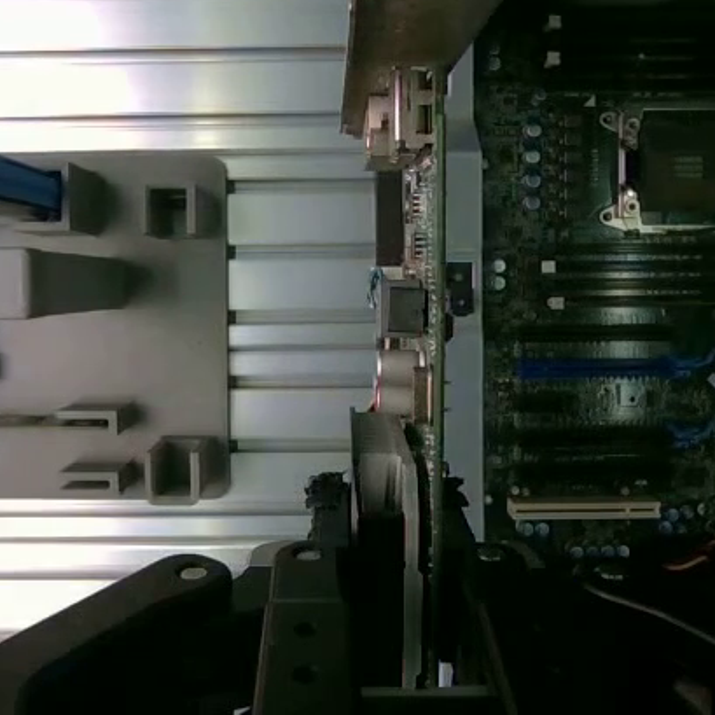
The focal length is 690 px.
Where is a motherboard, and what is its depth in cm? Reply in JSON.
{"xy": [696, 224], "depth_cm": 39.6}
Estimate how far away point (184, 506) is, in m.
0.39
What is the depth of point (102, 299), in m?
0.38
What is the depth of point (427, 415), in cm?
13.6
